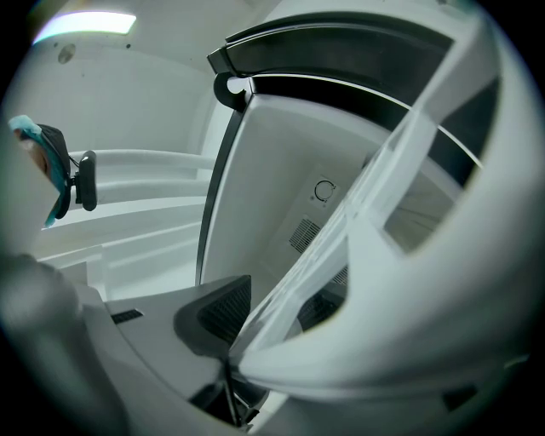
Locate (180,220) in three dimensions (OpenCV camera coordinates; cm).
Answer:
(-78.0, 4.5, 95.1)

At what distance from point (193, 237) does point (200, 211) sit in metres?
0.286

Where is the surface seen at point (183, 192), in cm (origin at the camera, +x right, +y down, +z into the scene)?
(-66.5, -17.5, 83.3)

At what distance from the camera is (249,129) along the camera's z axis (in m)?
0.108

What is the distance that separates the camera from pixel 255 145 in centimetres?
12.5

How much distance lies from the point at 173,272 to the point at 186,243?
0.791 ft

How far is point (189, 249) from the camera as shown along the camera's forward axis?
0.787 meters

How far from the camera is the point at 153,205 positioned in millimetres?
731

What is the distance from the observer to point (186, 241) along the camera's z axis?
82.4 cm

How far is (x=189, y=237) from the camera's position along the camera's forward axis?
2.848 ft

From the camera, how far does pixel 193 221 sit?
105.6 cm

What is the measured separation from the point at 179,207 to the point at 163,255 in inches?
15.64

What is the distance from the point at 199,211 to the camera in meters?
1.074

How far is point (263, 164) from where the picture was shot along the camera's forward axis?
0.152 m

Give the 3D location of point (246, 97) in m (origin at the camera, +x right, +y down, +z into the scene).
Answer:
(-0.020, -0.089, 0.075)
